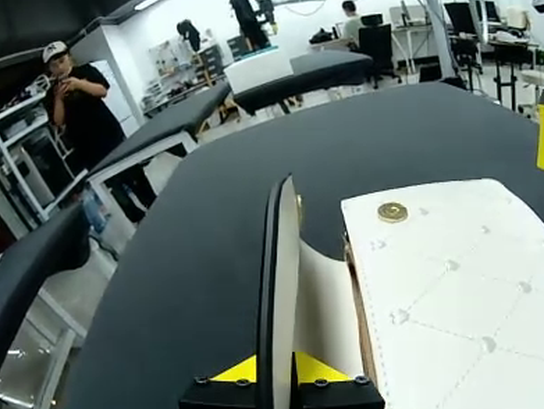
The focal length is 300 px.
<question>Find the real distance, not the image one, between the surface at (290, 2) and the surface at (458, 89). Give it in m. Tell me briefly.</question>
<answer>Measured point to point, the surface at (290, 2) and the surface at (458, 89) are 2.131 m apart.</answer>
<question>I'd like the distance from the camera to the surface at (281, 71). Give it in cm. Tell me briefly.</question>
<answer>From the viewpoint of this photo, the surface at (281, 71) is 144.5 cm away.</answer>
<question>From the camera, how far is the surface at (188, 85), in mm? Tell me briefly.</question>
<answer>The surface at (188, 85) sits 5066 mm from the camera.</answer>
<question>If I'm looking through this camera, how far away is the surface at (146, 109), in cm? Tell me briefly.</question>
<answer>In this image, the depth of the surface at (146, 109) is roughly 523.5 cm.</answer>
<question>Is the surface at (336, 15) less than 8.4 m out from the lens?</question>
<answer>Yes.</answer>
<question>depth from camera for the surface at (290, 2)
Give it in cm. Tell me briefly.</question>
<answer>The estimated depth of the surface at (290, 2) from the camera is 207.9 cm.</answer>
